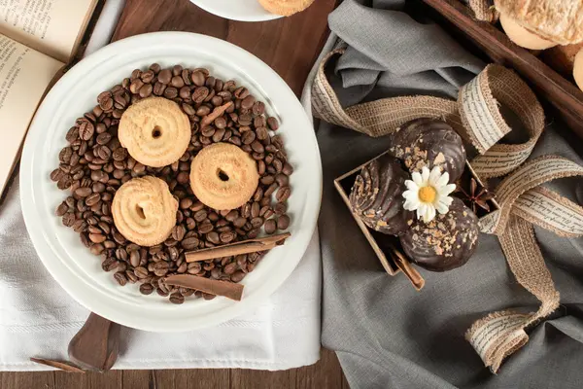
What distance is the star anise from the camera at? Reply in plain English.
The depth is 64.3cm.
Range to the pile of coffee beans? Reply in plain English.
66.3cm from the camera.
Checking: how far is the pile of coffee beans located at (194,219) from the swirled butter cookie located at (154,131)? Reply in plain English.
Somewhere around 6.7cm.
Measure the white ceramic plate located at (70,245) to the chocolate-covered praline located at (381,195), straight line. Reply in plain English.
Straight line: 22.1cm.
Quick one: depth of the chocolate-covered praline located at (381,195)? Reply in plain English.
Around 60.7cm.
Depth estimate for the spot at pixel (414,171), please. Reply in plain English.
The depth is 61.3cm.
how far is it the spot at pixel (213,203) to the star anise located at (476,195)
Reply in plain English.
roughly 18.1cm
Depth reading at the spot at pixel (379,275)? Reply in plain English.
70.2cm from the camera.
